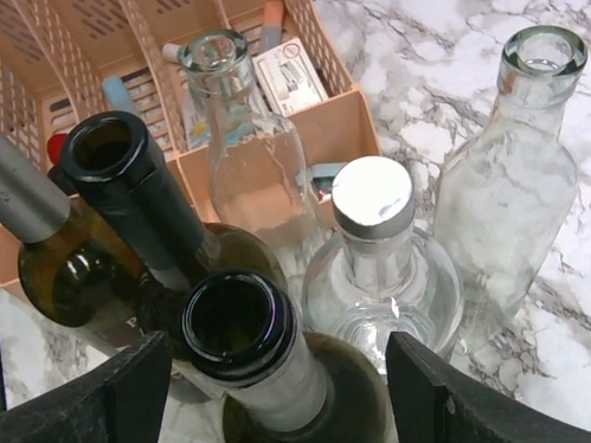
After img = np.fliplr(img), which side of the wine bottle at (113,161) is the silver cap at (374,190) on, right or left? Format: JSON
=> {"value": "left"}
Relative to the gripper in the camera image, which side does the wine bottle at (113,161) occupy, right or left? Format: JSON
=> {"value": "left"}
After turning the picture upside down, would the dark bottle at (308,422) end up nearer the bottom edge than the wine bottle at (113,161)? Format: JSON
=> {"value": "no"}
